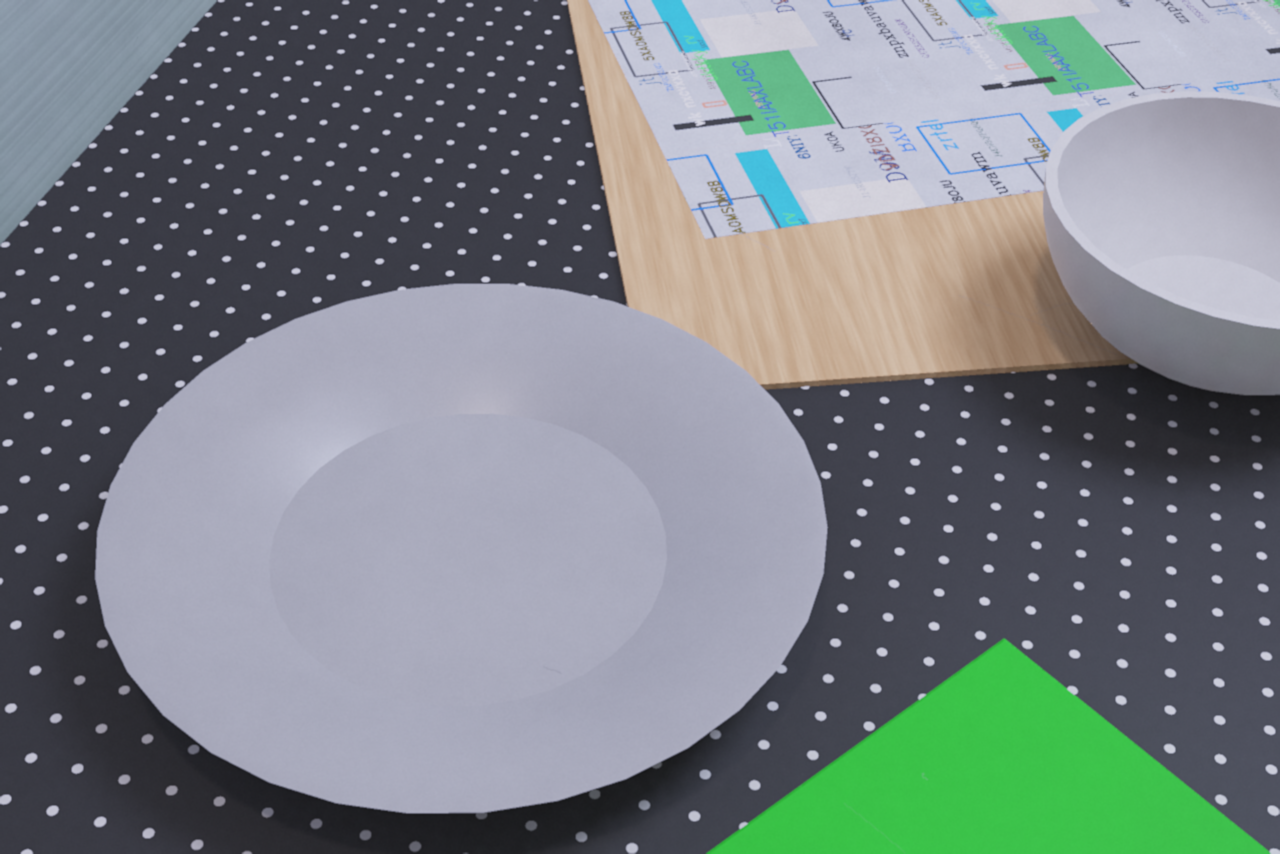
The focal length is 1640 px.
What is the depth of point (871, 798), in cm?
31.0
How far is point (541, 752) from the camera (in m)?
0.322
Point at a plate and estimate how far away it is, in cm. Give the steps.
Position in the image: (461, 548)
Edge pixels: (97, 548), (824, 548)
Size in the image = 824 − 97 = 727 px
True size ≈ 15.7 cm
Depth = focal length × true size ÷ size in the image = 1640 × 15.7 ÷ 727 = 35.4 cm
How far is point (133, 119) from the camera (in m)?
0.510
